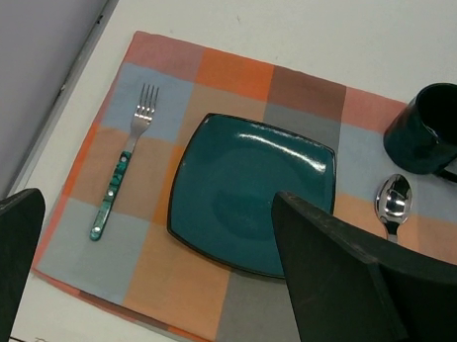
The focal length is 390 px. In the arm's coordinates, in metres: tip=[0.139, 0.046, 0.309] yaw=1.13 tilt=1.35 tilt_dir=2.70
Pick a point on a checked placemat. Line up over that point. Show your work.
Checked placemat: at (137, 274)
Where the gripper would land: (161, 291)
Offset right in the image ≈ -0.026 m
Offset up in the image ≈ 0.018 m
Image right, in the arm's axes = (cos(yaw), sin(yaw)) = (cos(1.13), sin(1.13)) = (0.427, 0.904)
Image up, in the arm's axes = (-sin(yaw), cos(yaw)) = (-0.904, 0.427)
Move = offset right · image right + offset up · image up = -0.026 · (0.427, 0.904) + 0.018 · (-0.904, 0.427) = (-0.027, -0.016) m
New position = tip + move = (0.139, 0.046) + (-0.027, -0.016) = (0.112, 0.030) m
Distance to move = √((-0.027)² + (-0.016)²) = 0.031 m
Lined up already (within 0.02 m)? 0.031 ≥ 0.02, so no
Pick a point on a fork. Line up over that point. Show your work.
Fork: at (146, 107)
Where the gripper would land: (161, 291)
Offset right in the image ≈ -0.024 m
Offset up in the image ≈ 0.236 m
Image right, in the arm's axes = (cos(yaw), sin(yaw)) = (cos(1.13), sin(1.13)) = (0.427, 0.904)
Image up, in the arm's axes = (-sin(yaw), cos(yaw)) = (-0.904, 0.427)
Move = offset right · image right + offset up · image up = -0.024 · (0.427, 0.904) + 0.236 · (-0.904, 0.427) = (-0.224, 0.079) m
New position = tip + move = (0.139, 0.046) + (-0.224, 0.079) = (-0.085, 0.125) m
Distance to move = √((-0.224)² + 0.079²) = 0.238 m
Lined up already (within 0.02 m)? 0.238 ≥ 0.02, so no
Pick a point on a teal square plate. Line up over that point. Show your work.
Teal square plate: at (238, 160)
Where the gripper would land: (161, 291)
Offset right in the image ≈ 0.091 m
Offset up in the image ≈ 0.151 m
Image right, in the arm's axes = (cos(yaw), sin(yaw)) = (cos(1.13), sin(1.13)) = (0.427, 0.904)
Image up, in the arm's axes = (-sin(yaw), cos(yaw)) = (-0.904, 0.427)
Move = offset right · image right + offset up · image up = 0.091 · (0.427, 0.904) + 0.151 · (-0.904, 0.427) = (-0.098, 0.147) m
New position = tip + move = (0.139, 0.046) + (-0.098, 0.147) = (0.041, 0.193) m
Distance to move = √((-0.098)² + 0.147²) = 0.177 m
Lined up already (within 0.02 m)? 0.177 ≥ 0.02, so no
